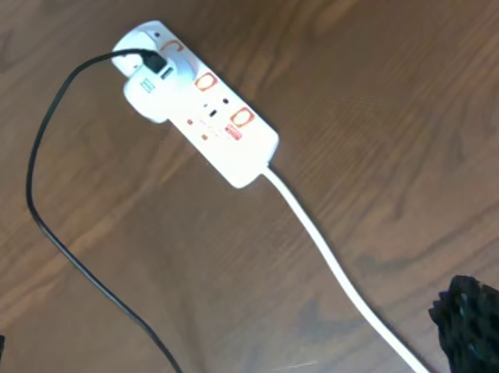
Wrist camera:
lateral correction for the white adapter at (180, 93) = left
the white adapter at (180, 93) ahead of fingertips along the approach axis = 0.359 meters
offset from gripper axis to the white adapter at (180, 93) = 0.021 meters to the left, then 0.049 meters down
